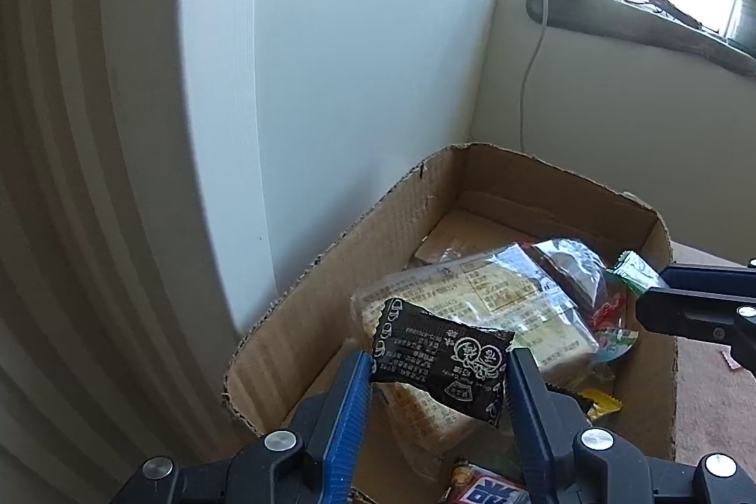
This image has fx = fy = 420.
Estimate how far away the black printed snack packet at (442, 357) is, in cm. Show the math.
Physical size ≈ 2.3 cm
Opposite edges: (430, 397), (453, 321)
Size in the image = √((453 − 430)² + (397 − 321)²) = 79 px
Depth = focal length × physical size / size in the image = 420 × 2.3 / 79 = 12.2 cm
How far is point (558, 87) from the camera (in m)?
0.657
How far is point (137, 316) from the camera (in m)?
0.189
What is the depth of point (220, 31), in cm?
9.8
